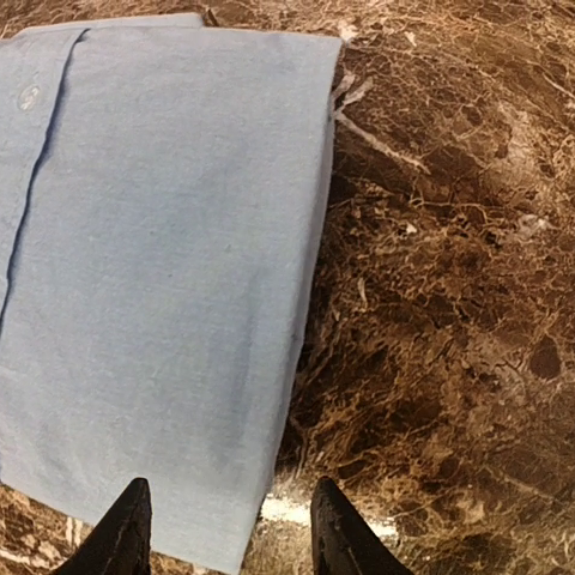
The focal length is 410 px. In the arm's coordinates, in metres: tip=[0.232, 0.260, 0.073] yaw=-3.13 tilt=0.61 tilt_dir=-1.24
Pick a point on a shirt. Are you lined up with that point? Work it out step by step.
Shirt: pixel (121, 264)
Spot straight below the gripper: (260, 449)
Error right in the picture ≈ -0.052 m
Error up in the picture ≈ 0.069 m
Picture right, in the arm's axes = (cos(yaw), sin(yaw)) = (cos(-3.13), sin(-3.13)) = (-1.000, -0.012)
Picture up, in the arm's axes = (-sin(yaw), cos(yaw)) = (0.012, -1.000)
Move = error right · picture right + error up · picture up = -0.052 · (-1.000, -0.012) + 0.069 · (0.012, -1.000) = (0.053, -0.068) m
New position = tip + move = (0.232, 0.260) + (0.053, -0.068) = (0.285, 0.192) m
Length of the move = √(0.053² + (-0.068)²) = 0.086 m
Lined up (within 0.02 m)? 0.086 ≥ 0.02, so no
